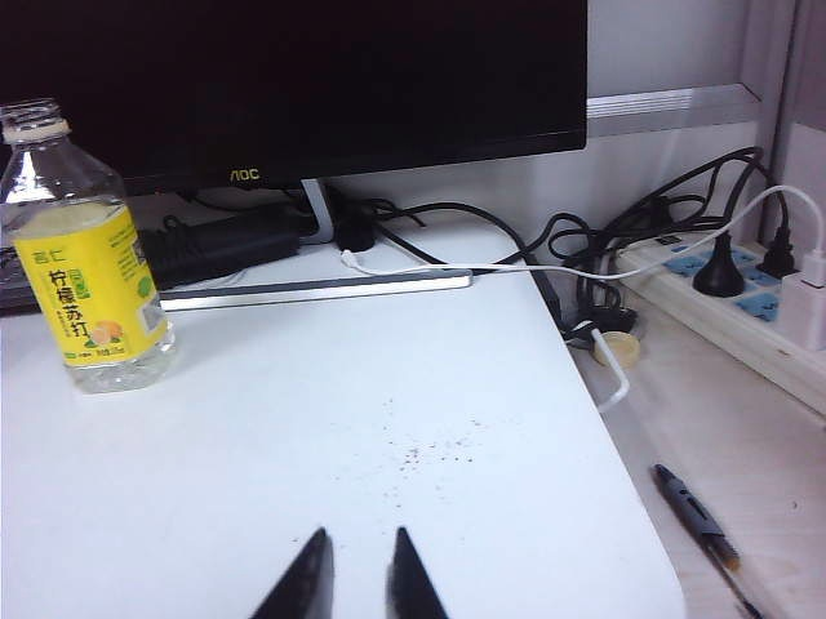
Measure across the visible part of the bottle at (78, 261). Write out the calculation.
True size ≈ 17.1 cm
Edges: (24, 101), (121, 389)
Size in the image = √((121 - 24)² + (389 - 101)²) = 304 px
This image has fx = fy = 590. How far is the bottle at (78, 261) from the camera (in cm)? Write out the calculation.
Distance = focal length × true size / size in the image = 590 × 17.1 / 304 = 33.2 cm
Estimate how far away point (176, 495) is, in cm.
27.8
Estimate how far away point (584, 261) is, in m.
0.543
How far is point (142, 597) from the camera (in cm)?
23.0
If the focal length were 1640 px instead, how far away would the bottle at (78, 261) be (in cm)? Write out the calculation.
Distance = focal length × true size / size in the image = 1640 × 17.1 / 304 = 92.3 cm
